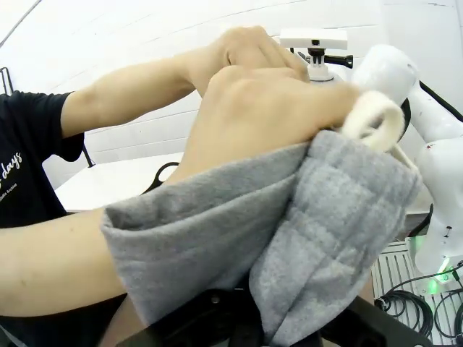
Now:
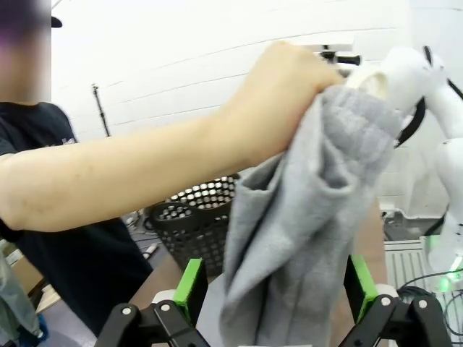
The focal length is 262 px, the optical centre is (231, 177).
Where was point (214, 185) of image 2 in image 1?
hidden
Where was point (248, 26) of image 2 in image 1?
[221, 29]
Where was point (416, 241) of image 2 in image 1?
[401, 243]
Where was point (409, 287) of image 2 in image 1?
[396, 291]
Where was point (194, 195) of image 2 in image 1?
hidden
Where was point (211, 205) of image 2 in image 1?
hidden
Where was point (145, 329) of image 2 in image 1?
on the gripper
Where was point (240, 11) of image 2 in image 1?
[212, 14]
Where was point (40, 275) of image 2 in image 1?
hidden
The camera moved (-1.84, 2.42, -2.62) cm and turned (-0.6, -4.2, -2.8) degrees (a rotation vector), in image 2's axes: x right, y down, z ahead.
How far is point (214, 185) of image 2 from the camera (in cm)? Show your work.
In image 1: hidden, so can't triangulate
Depth ≈ 70.6 cm
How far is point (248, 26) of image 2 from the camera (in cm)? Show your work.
In image 1: (221, 29)
Lens distortion: too large to triangulate
Depth ≈ 147.4 cm
